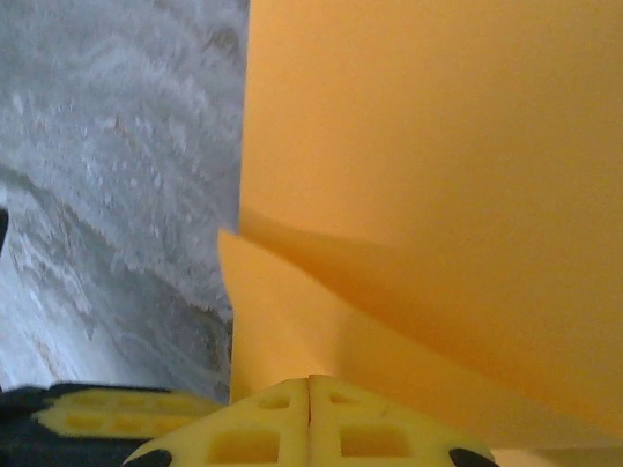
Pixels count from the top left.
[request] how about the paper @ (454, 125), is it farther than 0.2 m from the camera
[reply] no
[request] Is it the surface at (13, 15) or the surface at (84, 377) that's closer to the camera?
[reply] surface at (13, 15)
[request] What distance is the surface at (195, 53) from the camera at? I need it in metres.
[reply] 0.120
